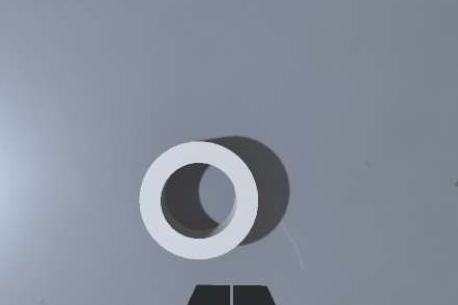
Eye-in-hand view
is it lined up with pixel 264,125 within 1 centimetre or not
No.
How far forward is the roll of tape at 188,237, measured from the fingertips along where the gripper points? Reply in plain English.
In the gripper's forward direction, the gap from the tips to the roll of tape measures 9.1 centimetres.
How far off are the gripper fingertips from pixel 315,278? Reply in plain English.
Pixel 315,278 is located 13.6 centimetres from the end effector's fingertips.
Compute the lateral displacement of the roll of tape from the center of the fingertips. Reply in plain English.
With respect to the gripper tips, the lateral displacement of the roll of tape is 1.8 centimetres to the left.
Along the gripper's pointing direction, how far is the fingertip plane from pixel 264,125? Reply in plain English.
Along where the gripper points, the separation between its tips and pixel 264,125 is 12.9 centimetres.
